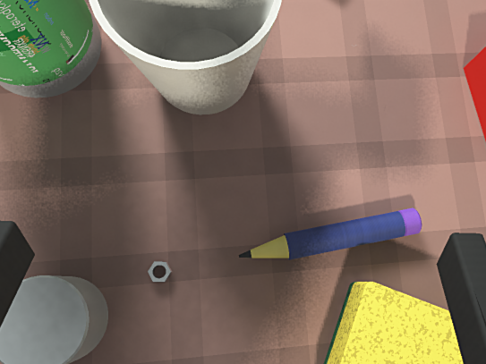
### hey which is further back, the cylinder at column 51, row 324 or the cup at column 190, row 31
cup

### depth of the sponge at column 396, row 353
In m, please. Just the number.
0.190

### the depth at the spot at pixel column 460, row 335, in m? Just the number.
0.102

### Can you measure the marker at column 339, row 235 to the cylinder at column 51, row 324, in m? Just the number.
0.134

